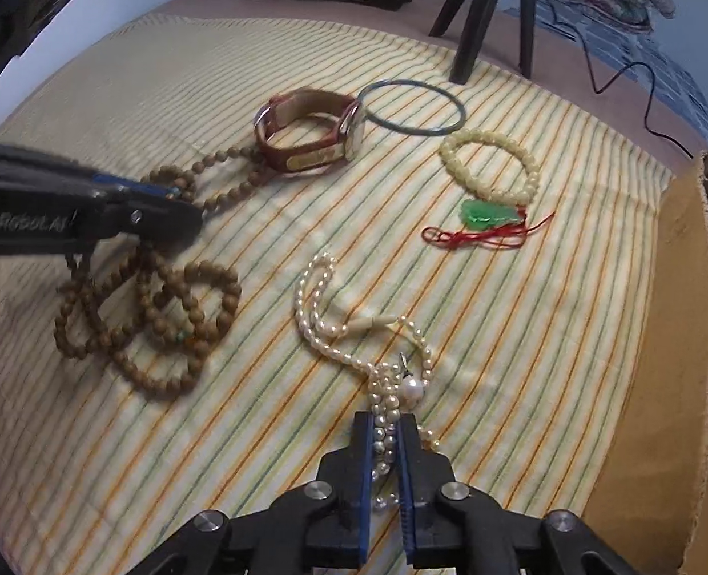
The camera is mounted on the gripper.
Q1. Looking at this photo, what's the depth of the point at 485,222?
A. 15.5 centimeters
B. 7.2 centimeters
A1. A

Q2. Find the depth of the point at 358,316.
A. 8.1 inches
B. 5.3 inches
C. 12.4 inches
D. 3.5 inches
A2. B

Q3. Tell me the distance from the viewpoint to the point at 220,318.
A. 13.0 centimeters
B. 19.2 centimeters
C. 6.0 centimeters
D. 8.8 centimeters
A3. A

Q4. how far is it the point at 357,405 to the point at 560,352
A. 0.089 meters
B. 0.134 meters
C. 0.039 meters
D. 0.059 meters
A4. A

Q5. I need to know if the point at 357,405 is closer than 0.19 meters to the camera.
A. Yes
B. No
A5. A

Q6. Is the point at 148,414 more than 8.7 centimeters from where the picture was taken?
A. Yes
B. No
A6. A

